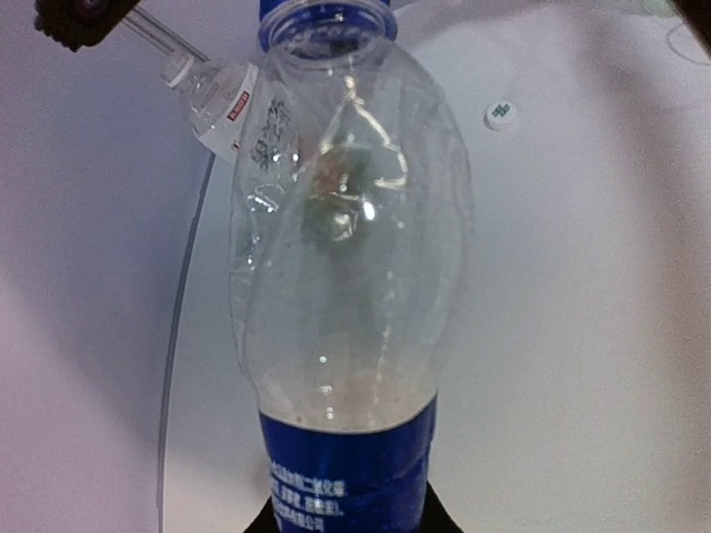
[request] With point [640, 390] as zero, what's the depth of point [168, 61]? Use centimeters. Roughly is fine. Answer in a sentence.
[reply] The depth offset of point [168, 61] relative to point [640, 390] is 5cm.
[request] With point [50, 217] as zero, what's the depth of point [102, 188]? Use centimeters. Roughly is fine. Answer in a sentence.
[reply] The depth offset of point [102, 188] relative to point [50, 217] is 7cm.
[request] With point [643, 237] as zero, what's the depth of point [226, 251]? Use centimeters. Roughly is fine. Answer in a sentence.
[reply] The depth offset of point [226, 251] relative to point [643, 237] is 27cm.
[request] What's the depth of point [142, 242] in this frame? Use centimeters. Roughly is fine. Answer in a sentence.
[reply] The scene depth at point [142, 242] is 53cm.
[request] Please determine how far apart point [168, 61] and point [102, 188] are. Use centimeters. Roughly is fine. Answer in a sentence.
[reply] As the crow flies, point [168, 61] to point [102, 188] is 33cm.
